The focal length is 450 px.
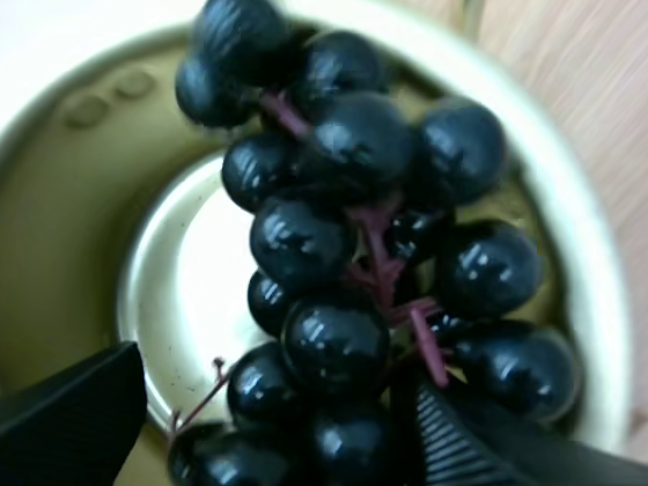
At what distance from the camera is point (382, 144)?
7.9 cm

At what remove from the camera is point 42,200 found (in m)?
0.125

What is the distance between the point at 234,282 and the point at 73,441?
87 mm

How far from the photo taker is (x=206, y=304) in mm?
168

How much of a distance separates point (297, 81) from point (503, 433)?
0.242ft

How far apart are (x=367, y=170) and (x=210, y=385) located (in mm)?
121

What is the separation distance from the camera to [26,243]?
12.6 cm

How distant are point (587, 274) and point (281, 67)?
7.2 cm

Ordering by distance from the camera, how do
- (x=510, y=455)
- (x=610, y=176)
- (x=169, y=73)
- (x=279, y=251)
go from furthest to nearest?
(x=610, y=176) > (x=169, y=73) > (x=279, y=251) > (x=510, y=455)

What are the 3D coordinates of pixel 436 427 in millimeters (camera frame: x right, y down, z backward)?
(20, 32, -79)

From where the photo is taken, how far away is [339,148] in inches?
3.10

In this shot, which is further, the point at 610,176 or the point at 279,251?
the point at 610,176

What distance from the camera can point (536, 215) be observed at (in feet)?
0.297

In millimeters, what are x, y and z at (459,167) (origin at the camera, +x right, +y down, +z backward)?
(24, -14, -81)

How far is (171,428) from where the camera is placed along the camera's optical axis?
16.5 centimetres

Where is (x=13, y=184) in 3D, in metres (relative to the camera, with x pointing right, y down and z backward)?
(-0.080, -0.015, -0.114)

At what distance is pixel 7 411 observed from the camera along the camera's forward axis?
0.241 ft

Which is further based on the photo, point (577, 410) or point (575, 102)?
point (575, 102)

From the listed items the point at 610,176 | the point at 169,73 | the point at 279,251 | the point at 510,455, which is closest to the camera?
the point at 510,455

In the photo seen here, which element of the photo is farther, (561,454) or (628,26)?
(628,26)

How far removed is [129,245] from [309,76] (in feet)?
0.360

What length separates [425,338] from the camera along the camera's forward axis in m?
0.092

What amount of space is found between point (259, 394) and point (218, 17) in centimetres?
7.3
